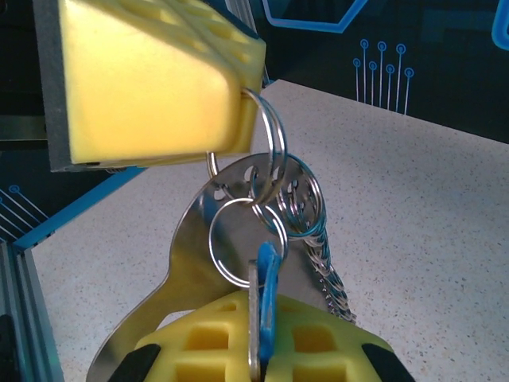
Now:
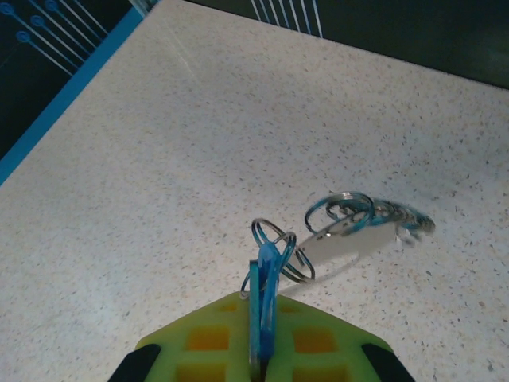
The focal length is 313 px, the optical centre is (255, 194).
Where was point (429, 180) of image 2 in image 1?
[492, 194]
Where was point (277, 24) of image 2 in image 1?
[371, 104]
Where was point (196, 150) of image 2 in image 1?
[314, 168]
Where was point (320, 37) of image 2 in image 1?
[404, 114]
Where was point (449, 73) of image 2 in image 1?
[498, 140]
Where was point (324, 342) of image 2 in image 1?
on the gripper
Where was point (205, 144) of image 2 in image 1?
[321, 165]
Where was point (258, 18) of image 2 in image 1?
[356, 99]
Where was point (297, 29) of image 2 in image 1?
[387, 108]
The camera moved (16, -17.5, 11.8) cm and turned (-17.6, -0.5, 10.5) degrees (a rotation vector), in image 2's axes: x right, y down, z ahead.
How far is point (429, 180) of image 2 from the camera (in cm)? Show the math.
Same point in image 1: (492, 194)
Lens distortion: small
Corrected for the turn = (492, 194) rotated by (17.6, 0.5, -10.5) degrees = (500, 46)
Shift in y = 46 - 180 = -134 px
Pixels from centre = 46 - 194 = -148 px
Depth = (focal length * move down - pixels from centre * move ahead) / shift = (313 * (-17.5) - (-148) * 11.8) / (-134) = (-5477.5 - (-1746.4)) / (-134) = -3731.1 / (-134) = 27.8 cm
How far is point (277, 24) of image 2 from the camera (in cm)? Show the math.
Same point in image 1: (371, 104)
Lens distortion: small
Corrected for the turn = (371, 104) rotated by (17.6, 0.5, -10.5) degrees = (363, -40)
Shift in x = 363 - 277 = 86 px
Pixels from centre = 363 - 255 = 108 px
Depth = (focal length * move right - pixels from centre * move ahead) / shift = (313 * 16 - 108 * 11.8) / 86 = (5008 - 1274.4) / 86 = 3733.6 / 86 = 43.4 cm
